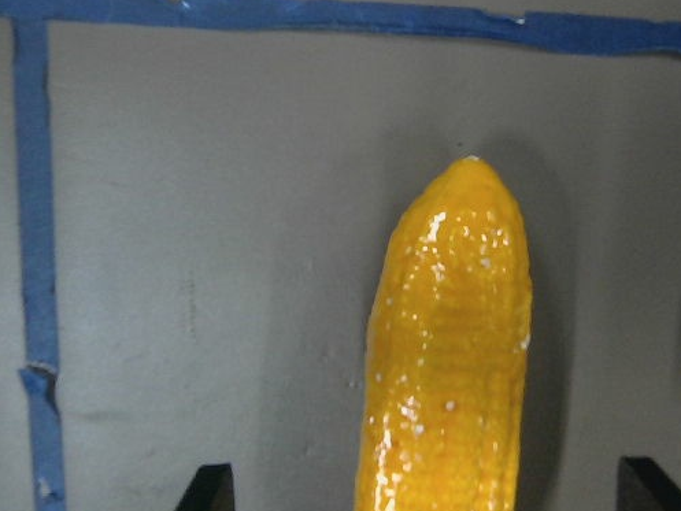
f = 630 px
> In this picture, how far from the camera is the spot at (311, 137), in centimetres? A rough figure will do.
Somewhere near 17 centimetres.
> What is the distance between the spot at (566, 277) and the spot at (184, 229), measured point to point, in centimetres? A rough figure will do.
I'd say 11 centimetres.
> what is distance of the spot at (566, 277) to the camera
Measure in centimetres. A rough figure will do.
The camera is 17 centimetres from the spot at (566, 277).
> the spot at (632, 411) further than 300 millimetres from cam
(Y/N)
N
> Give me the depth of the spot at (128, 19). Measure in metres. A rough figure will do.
Estimated at 0.17 metres.
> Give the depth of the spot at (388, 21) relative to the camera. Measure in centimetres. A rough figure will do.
It's about 16 centimetres away.
